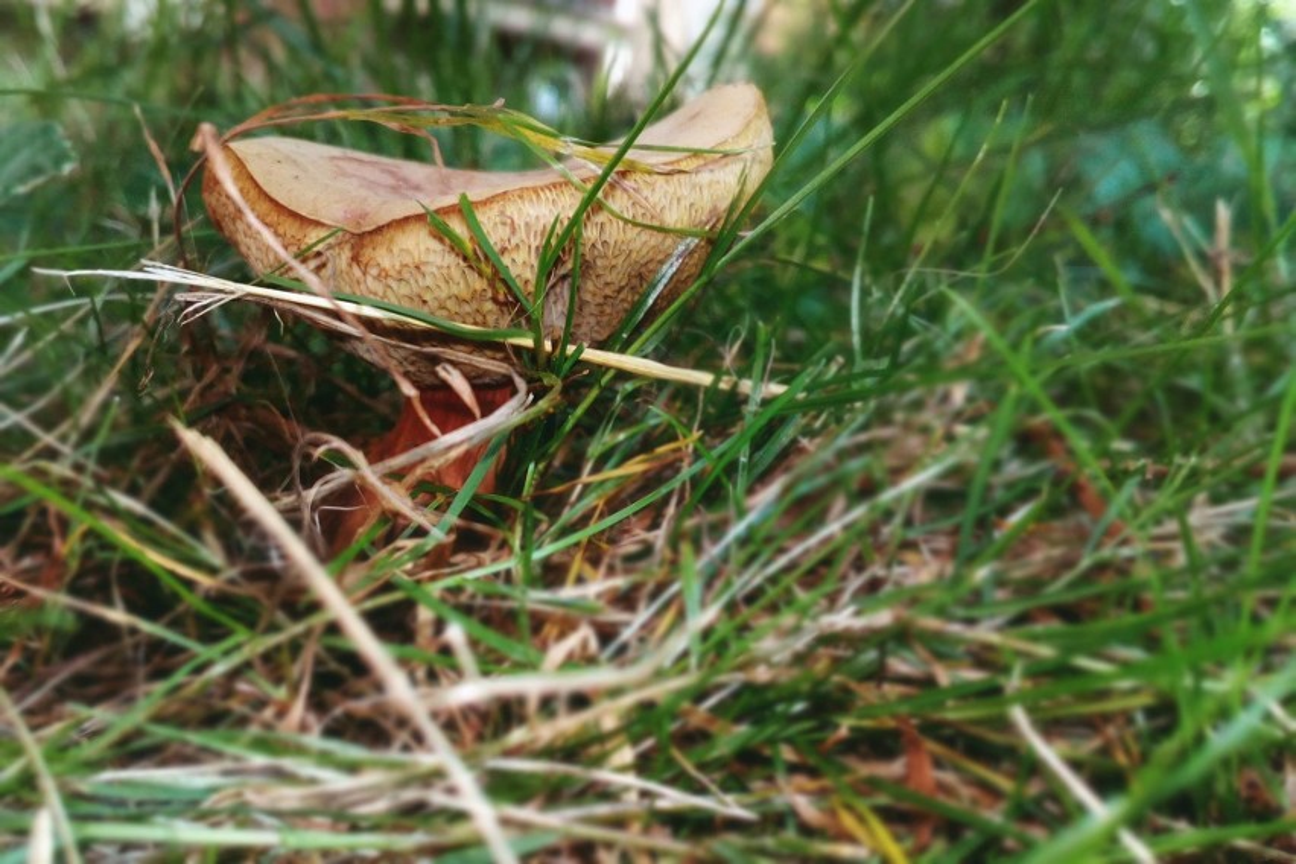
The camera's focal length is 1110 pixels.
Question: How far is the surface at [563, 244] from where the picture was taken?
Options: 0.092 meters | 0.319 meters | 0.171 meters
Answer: 0.171 meters

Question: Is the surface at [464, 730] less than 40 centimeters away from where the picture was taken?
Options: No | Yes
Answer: Yes

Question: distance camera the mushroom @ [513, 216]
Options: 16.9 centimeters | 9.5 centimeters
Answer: 16.9 centimeters

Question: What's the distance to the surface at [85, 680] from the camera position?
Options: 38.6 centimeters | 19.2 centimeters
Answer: 19.2 centimeters

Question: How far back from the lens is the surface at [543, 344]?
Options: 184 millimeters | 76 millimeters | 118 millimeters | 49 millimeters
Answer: 184 millimeters

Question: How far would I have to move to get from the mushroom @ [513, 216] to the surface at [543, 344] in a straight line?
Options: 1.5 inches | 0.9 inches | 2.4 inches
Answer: 0.9 inches

